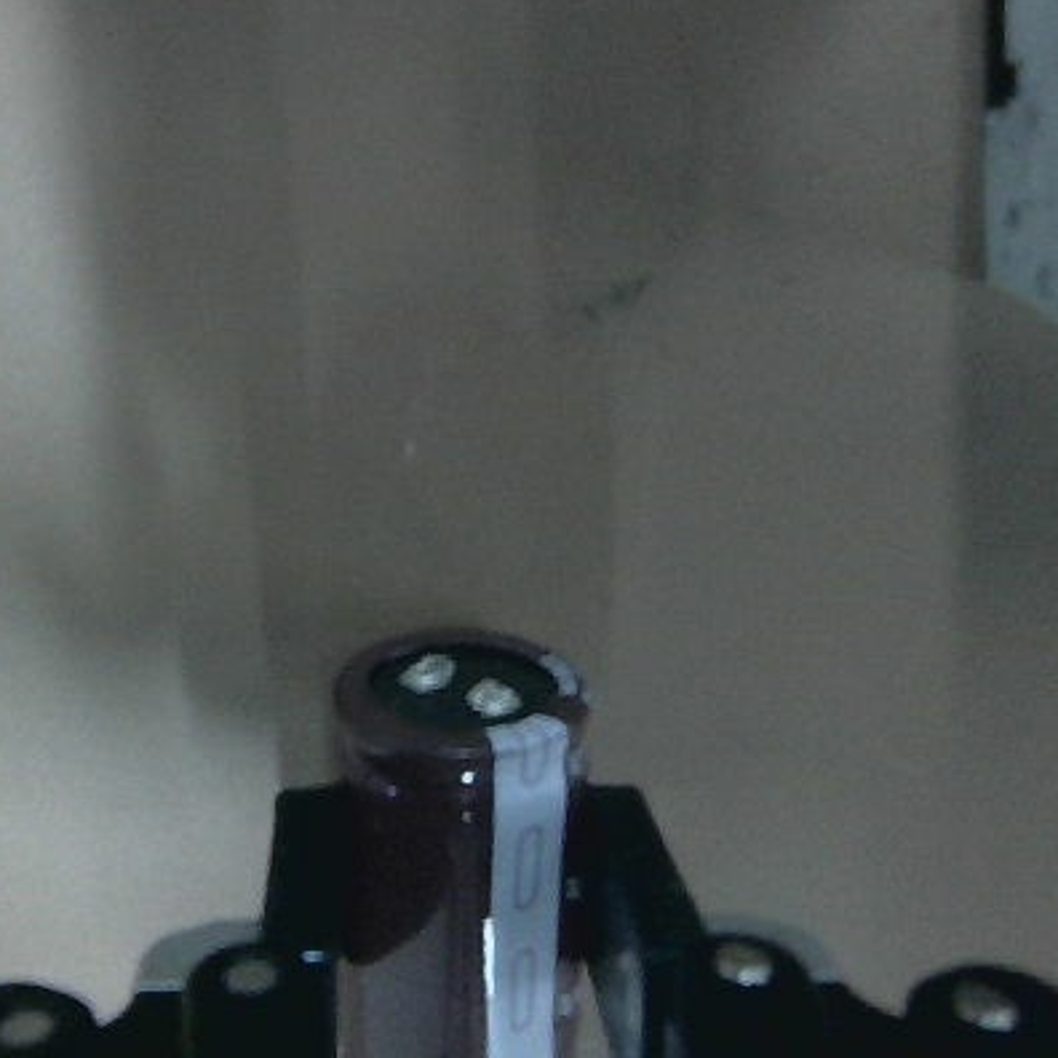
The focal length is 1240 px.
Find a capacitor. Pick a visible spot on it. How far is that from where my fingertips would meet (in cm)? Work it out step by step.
Where the fingertips would meet: at (455, 864), depth: about 16.0 cm
Capacitor: at (463, 722), depth: about 13.8 cm
Forward = object depth - fingertip depth = 13.8 - 16.0 = -2.2 cm
Right of the fingertips: about -0.1 cm
Down from the fingertips: about -2.4 cm
Straight-line distance = sqrt(forward^2 + right^2 + down^2) = sqrt((-2.2)^2 + (-0.1)^2 + (-2.4)^2) = 3.3 cm
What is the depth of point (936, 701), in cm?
16.2
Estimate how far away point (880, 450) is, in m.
0.153
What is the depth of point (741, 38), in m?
0.140
